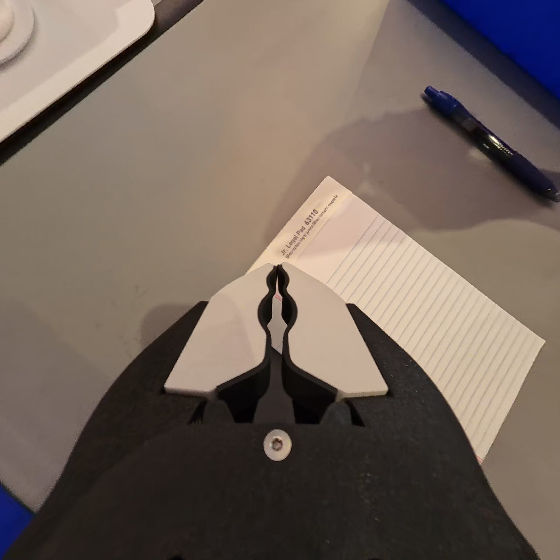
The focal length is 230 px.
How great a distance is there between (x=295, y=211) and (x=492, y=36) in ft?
0.816

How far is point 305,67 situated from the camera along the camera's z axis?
0.198 meters

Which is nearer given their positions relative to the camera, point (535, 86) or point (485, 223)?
point (485, 223)

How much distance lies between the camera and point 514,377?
0.171m

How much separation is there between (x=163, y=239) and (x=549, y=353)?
0.973ft

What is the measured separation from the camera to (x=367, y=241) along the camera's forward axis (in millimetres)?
178

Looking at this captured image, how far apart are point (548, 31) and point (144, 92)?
0.324 meters

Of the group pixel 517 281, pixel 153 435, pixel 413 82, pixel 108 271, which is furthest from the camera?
pixel 413 82

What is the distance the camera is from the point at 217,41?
0.637 ft

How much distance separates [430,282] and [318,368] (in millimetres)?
150

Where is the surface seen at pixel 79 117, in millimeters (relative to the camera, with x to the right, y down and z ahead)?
(-149, -120, 175)

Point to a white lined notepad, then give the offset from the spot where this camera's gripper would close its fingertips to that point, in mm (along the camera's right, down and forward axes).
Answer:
(409, 303), offset (96, 25, 29)

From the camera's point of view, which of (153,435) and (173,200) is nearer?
(153,435)

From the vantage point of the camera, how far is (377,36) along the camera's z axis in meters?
0.209

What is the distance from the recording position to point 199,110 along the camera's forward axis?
0.184m

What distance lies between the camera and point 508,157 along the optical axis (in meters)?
0.191

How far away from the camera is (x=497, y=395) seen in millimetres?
168

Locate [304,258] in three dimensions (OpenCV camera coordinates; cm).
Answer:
(1.8, -1.5, 17.2)
